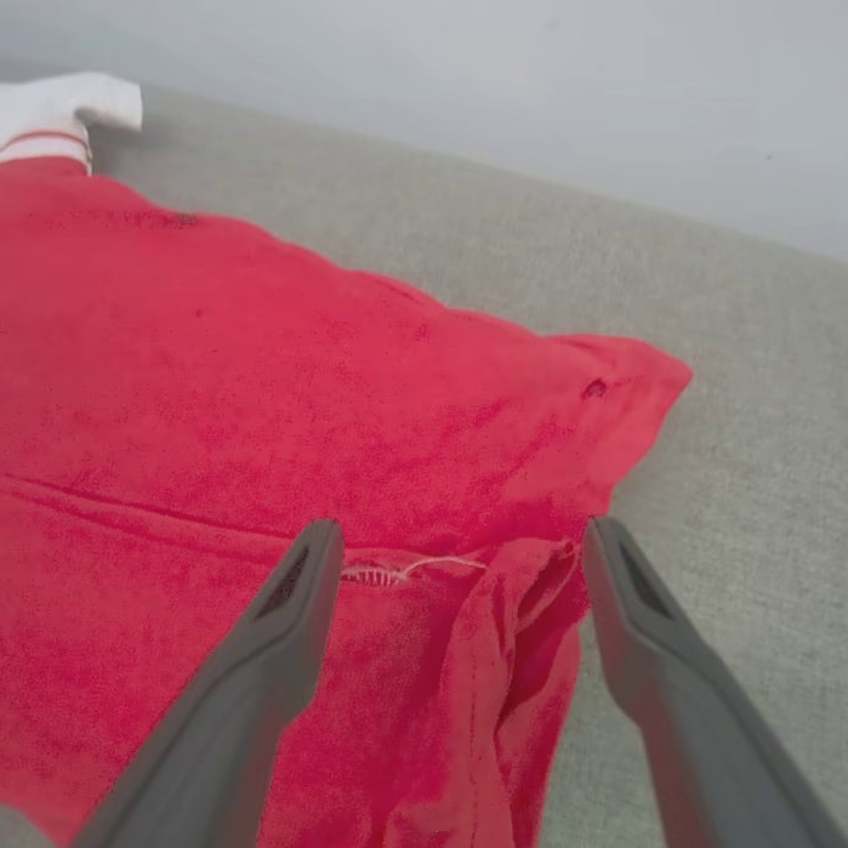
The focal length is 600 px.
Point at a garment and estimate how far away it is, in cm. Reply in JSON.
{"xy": [80, 388], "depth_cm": 21.2}
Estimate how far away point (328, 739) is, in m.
0.161
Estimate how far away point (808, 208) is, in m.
0.429
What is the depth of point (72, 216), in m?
0.250
